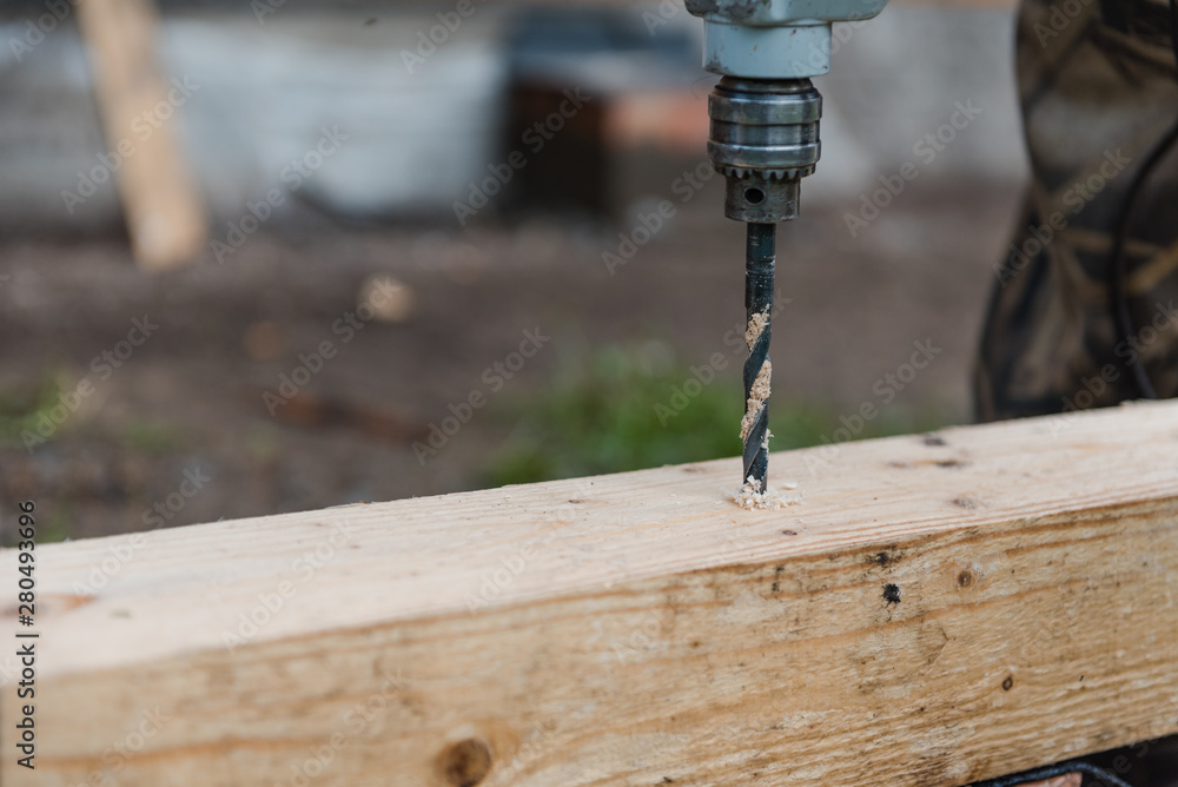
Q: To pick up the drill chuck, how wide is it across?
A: 1.7 inches
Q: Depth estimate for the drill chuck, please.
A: 23.8 inches
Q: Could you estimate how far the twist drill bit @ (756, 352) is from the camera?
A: 25.2 inches
